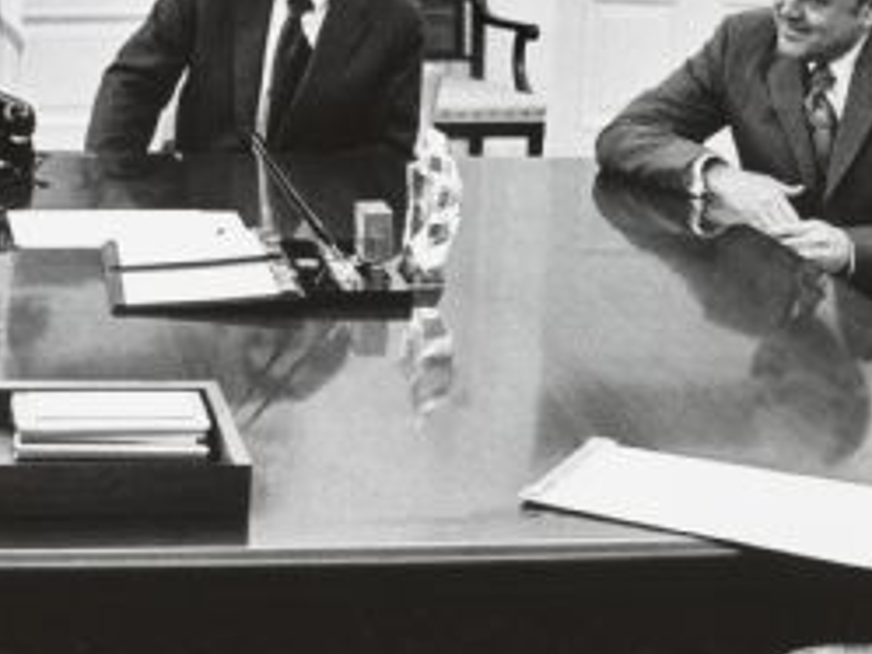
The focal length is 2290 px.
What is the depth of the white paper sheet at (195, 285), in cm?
277.7
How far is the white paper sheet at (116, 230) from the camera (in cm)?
314.0
